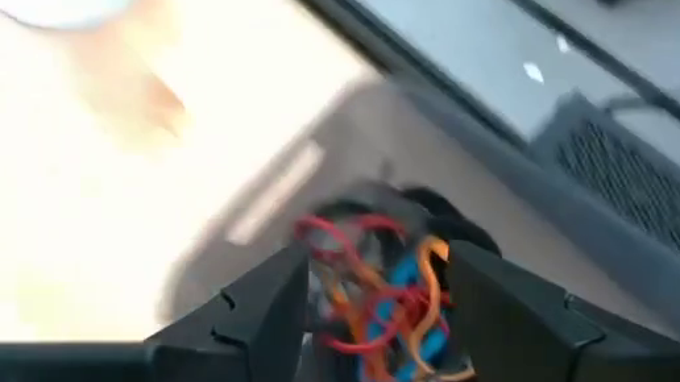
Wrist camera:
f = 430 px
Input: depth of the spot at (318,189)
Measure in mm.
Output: ~223 millimetres
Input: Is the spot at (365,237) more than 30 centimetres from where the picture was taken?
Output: Nope
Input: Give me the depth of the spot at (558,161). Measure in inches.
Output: ~22.9 inches
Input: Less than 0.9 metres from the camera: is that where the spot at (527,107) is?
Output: Nope
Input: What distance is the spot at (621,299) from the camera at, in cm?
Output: ~23.0 centimetres
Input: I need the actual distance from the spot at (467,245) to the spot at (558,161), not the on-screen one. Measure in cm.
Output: ~55.2 centimetres
